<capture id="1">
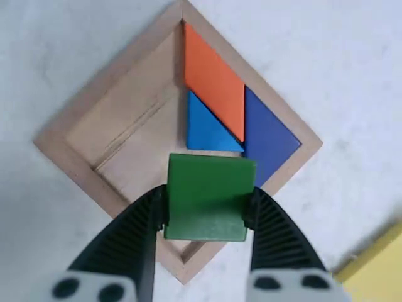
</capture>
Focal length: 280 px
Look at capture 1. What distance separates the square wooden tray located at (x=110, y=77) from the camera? Its depth is about 15.5cm.
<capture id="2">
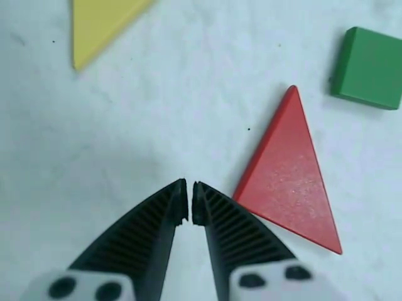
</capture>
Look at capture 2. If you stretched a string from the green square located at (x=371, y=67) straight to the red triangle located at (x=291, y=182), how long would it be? About 6.7cm.
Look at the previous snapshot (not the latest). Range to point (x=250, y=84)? Its depth is about 15.8cm.
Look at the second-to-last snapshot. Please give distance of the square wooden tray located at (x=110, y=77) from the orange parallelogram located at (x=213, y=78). approx 5.7cm
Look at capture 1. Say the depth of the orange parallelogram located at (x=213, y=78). The orange parallelogram located at (x=213, y=78) sits about 15.5cm away.
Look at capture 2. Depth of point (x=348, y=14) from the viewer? About 14.1cm from the camera.
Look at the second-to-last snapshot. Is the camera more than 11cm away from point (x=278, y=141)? Yes
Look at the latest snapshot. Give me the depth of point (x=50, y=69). Depth: 13.8cm.
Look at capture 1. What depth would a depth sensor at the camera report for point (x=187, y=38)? About 15.2cm.
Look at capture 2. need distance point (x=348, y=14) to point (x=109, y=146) ~13.6cm
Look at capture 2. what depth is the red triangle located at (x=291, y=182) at Roughly 14.2cm from the viewpoint.
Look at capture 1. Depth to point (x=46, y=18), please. Its depth is about 15.4cm.
